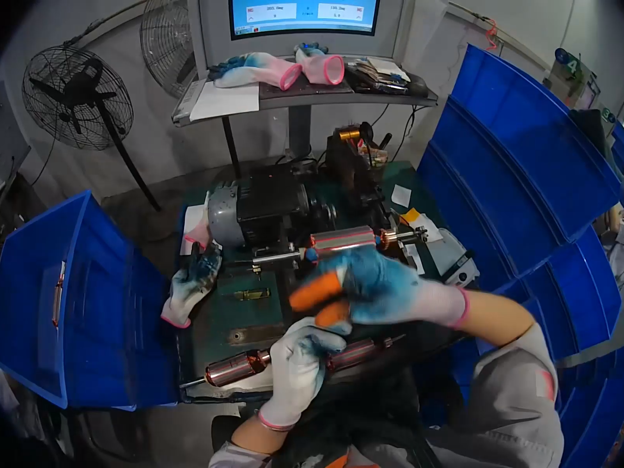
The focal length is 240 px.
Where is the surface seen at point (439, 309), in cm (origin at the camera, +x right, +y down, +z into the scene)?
(12.6, 7.6, 20.6)

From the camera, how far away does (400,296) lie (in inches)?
7.76

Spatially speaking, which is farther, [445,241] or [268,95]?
[445,241]

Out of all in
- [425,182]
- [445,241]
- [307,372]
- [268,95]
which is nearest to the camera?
[307,372]

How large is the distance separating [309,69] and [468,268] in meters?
0.539

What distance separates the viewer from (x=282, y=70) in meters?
0.317

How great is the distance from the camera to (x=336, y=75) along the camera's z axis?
337 mm

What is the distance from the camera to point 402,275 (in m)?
0.207

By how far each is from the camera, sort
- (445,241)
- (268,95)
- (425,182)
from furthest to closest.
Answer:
(425,182)
(445,241)
(268,95)

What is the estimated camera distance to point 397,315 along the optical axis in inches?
7.81

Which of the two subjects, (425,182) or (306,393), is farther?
(425,182)

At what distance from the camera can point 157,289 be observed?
0.472 meters

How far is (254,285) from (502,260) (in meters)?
0.552

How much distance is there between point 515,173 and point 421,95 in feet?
0.842

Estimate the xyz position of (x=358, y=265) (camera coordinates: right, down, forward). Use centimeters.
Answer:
(4.0, 2.7, 20.3)

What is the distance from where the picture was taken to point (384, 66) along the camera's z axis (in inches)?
13.96

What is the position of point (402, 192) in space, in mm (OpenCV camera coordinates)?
(248, -114, 625)

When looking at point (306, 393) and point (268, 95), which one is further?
point (268, 95)

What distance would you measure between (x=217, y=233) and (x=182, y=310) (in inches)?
6.70

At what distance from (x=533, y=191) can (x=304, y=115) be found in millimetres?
569

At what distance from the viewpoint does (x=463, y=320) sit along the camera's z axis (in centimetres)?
20.3

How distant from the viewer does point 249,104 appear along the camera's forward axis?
31.8 cm

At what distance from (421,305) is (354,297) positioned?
0.069 meters
